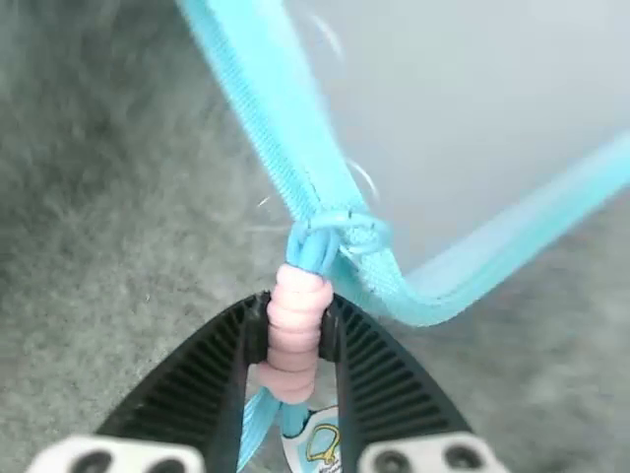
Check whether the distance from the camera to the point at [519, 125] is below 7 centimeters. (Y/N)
N
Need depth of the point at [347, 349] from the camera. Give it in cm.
11.1
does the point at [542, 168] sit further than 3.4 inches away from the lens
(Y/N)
Y
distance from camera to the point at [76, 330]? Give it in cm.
17.3
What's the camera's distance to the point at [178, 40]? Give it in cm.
15.6
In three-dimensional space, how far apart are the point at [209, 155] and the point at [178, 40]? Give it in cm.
4.0
